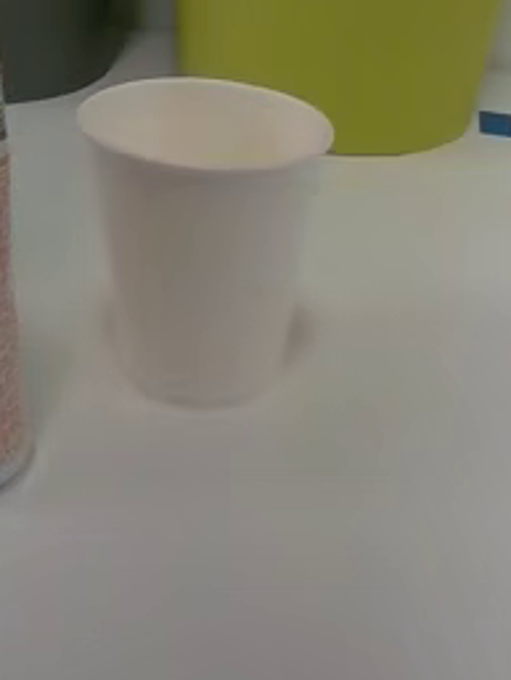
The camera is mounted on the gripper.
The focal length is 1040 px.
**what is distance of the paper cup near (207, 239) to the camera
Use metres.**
Roughly 0.287 metres.

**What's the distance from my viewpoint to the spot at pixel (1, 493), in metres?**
The spot at pixel (1, 493) sits about 0.287 metres away.

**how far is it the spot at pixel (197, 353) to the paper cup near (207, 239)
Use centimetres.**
My estimate is 4.1 centimetres.

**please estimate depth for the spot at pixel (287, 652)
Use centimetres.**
The camera is 24.2 centimetres from the spot at pixel (287, 652).

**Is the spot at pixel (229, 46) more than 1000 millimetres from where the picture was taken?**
nope

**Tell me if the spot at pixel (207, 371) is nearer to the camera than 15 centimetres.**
nope

